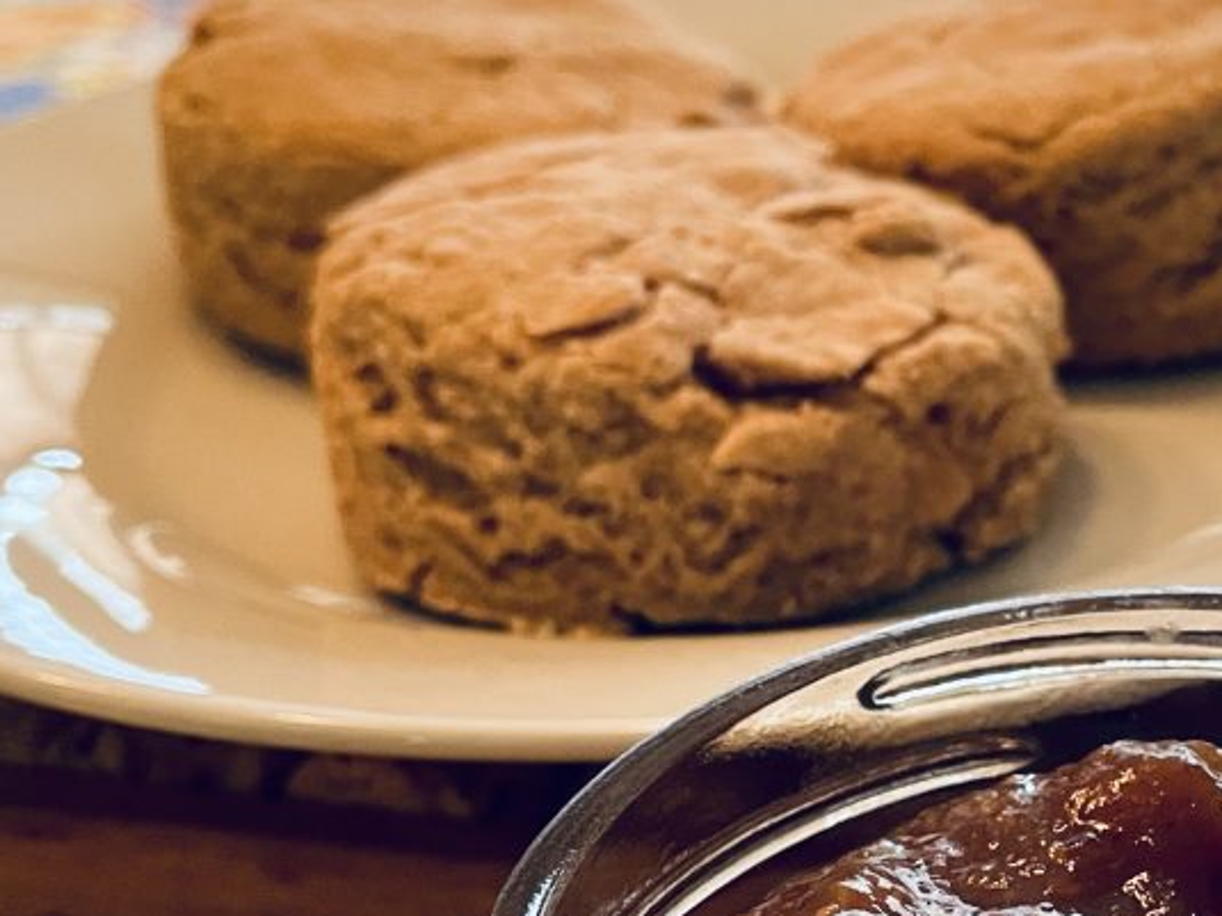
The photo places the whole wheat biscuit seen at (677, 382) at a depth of 289 mm.
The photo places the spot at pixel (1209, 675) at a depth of 215 mm.
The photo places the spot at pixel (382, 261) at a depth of 301 mm.
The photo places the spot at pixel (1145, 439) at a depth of 334 mm.
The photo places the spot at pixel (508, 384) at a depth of 289 mm.
